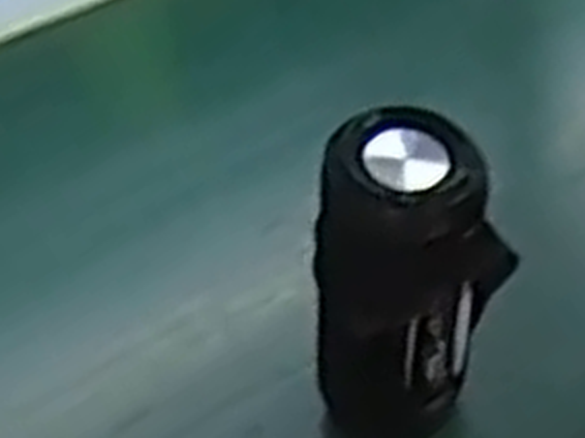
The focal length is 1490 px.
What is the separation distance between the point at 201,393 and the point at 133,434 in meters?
0.04

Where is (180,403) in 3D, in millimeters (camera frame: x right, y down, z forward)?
(-52, 86, 693)

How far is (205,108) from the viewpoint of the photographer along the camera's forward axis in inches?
47.91

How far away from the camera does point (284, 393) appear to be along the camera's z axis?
2.255ft

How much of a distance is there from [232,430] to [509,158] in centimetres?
29.6

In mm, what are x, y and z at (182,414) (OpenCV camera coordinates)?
(-51, 91, 692)

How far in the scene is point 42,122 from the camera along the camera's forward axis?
4.099 ft

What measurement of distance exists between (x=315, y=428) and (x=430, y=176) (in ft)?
0.51

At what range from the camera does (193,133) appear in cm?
118.3

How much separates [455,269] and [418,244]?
2.8 cm

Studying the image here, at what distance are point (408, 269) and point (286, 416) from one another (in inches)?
5.37

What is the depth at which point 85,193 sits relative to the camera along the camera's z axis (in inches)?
47.60

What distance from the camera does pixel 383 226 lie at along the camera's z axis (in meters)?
0.58

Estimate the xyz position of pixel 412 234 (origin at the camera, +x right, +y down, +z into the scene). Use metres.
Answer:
(0.047, 0.006, 0.579)

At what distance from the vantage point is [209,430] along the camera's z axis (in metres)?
0.69

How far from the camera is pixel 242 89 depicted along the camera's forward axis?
120.0 centimetres

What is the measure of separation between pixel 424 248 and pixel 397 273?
14 mm

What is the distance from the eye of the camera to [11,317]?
112.9 centimetres
